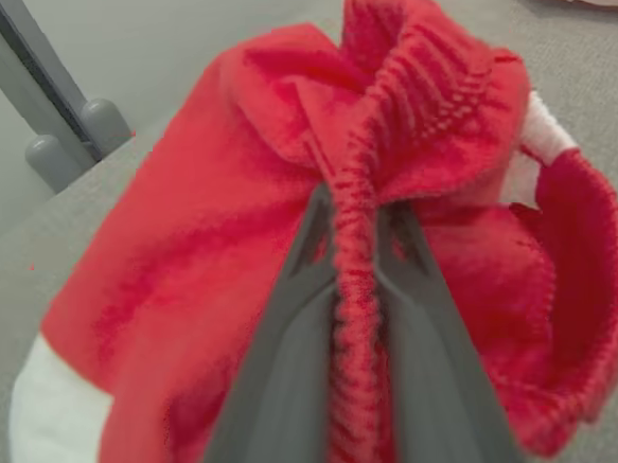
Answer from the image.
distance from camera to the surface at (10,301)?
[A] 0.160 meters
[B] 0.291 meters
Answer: [B]
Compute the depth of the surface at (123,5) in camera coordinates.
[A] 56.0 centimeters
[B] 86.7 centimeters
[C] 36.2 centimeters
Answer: [A]
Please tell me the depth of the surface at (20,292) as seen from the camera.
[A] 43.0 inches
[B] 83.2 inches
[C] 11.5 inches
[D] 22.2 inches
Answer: [C]
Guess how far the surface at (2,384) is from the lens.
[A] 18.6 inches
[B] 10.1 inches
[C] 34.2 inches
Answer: [B]
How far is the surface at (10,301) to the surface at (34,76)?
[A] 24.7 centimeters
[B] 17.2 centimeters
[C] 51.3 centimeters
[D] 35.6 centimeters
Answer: [D]
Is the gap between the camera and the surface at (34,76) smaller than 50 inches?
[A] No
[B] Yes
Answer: [B]
